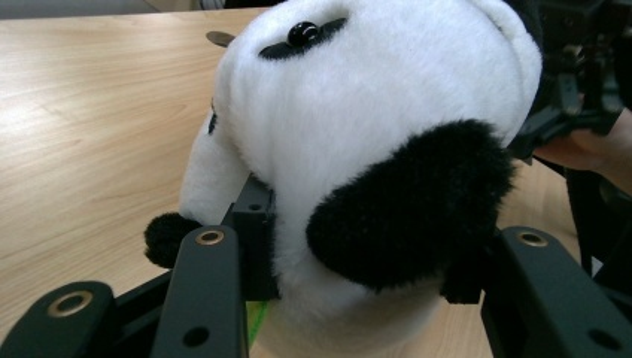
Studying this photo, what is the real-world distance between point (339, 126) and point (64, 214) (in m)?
0.200

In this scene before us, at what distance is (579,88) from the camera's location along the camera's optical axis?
22.2 cm

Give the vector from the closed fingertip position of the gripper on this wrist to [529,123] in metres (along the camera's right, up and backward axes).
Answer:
(0.125, 0.037, -0.091)

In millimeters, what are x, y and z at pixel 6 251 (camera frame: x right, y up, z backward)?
(-168, -39, -175)

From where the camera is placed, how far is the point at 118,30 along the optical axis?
37.2 centimetres

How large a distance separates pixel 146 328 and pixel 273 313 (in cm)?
4.1

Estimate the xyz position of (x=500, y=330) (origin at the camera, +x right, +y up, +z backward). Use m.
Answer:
(0.040, -0.033, -0.070)

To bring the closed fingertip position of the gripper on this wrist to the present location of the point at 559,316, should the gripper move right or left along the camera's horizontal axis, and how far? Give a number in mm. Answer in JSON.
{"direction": "right", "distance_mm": 28}

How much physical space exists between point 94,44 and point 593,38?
0.443 metres

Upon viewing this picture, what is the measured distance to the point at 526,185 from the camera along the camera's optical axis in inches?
17.68

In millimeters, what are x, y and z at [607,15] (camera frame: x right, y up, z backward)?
(195, 109, -216)

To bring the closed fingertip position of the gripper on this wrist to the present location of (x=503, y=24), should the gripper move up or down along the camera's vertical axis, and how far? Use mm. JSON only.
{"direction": "up", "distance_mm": 50}

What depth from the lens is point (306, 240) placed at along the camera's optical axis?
87mm

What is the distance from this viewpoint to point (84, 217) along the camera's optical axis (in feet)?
0.664

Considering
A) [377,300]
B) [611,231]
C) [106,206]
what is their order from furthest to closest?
[611,231] → [106,206] → [377,300]

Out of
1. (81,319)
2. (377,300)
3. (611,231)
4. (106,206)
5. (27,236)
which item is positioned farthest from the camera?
(611,231)

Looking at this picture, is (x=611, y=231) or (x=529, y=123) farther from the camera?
(x=611, y=231)

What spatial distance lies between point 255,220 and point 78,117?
25.7cm

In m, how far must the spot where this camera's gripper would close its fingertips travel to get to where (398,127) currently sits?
0.032

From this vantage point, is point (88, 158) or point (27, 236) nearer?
point (27, 236)

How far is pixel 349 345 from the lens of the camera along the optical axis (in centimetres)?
9.3

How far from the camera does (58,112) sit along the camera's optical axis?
0.835 feet

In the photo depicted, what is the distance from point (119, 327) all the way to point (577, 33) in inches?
12.02

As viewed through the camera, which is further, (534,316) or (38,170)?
(38,170)

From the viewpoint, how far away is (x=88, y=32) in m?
0.349

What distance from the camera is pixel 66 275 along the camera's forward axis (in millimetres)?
176
